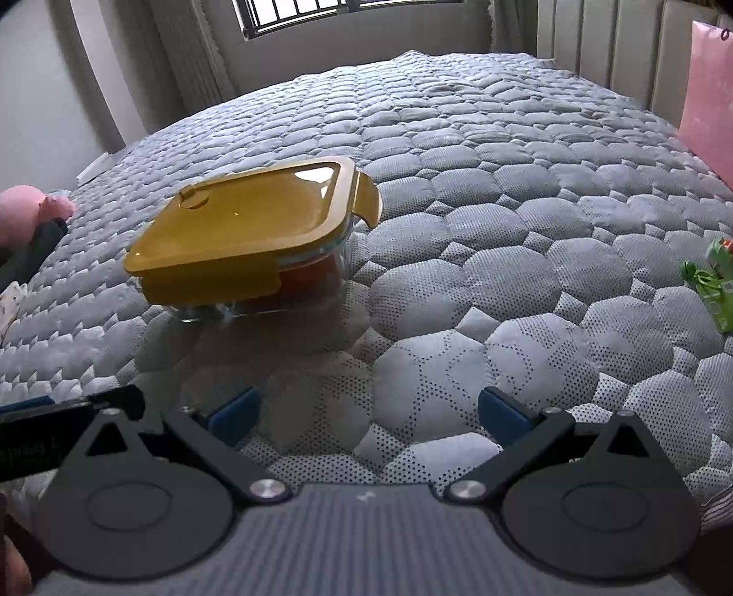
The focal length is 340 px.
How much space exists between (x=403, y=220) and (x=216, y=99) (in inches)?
82.25

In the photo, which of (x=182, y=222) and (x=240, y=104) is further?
(x=240, y=104)

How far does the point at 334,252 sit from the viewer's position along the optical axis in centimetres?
21.2

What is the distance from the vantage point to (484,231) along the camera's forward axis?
0.28m

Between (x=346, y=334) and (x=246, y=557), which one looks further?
(x=346, y=334)

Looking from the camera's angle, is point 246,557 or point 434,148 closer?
point 246,557

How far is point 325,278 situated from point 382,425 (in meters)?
0.11

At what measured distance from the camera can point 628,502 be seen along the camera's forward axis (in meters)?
0.04

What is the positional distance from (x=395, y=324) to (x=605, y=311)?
15.2 centimetres

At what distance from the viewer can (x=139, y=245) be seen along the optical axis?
24.1cm

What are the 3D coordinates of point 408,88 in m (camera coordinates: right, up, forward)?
(0.095, 0.495, 0.649)

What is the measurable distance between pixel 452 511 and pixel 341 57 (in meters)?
2.22

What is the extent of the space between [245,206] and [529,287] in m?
0.23

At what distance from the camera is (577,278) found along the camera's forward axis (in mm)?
221

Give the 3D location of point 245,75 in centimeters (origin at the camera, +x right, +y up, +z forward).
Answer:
(-75.6, 146.1, 168.1)

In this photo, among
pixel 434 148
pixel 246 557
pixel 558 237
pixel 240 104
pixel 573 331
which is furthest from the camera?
pixel 240 104

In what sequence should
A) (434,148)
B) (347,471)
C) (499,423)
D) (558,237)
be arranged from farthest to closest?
(434,148) → (558,237) → (347,471) → (499,423)

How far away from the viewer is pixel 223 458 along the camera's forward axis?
0.207 ft

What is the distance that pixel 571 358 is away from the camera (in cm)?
18.1

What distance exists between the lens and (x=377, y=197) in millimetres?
252

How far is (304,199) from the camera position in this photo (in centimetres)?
24.4

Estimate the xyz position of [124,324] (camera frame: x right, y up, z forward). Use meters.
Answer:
(-0.248, -0.016, 0.287)

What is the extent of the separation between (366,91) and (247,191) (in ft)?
1.96
